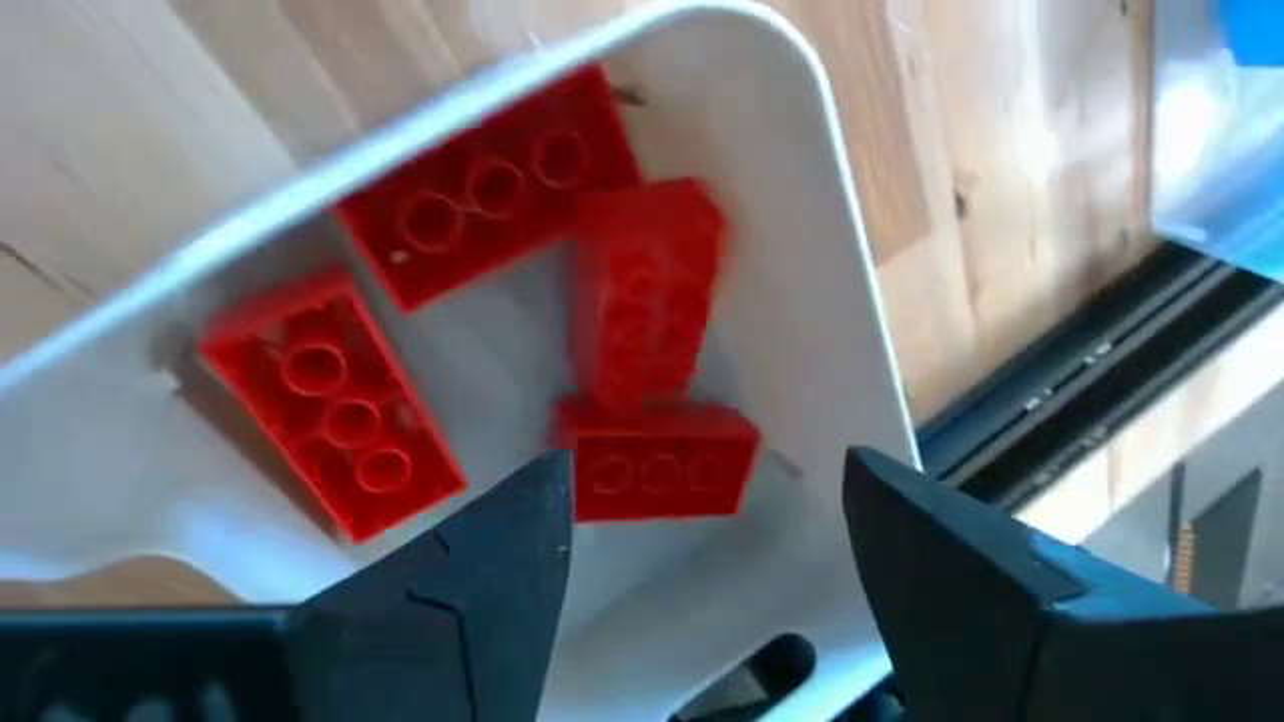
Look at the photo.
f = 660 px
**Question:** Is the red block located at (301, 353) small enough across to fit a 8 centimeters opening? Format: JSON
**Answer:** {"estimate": true}

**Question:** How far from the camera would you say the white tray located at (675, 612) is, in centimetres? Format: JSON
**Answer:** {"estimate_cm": 24.1}

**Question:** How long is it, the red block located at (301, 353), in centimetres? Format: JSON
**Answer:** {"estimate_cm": 6.5}

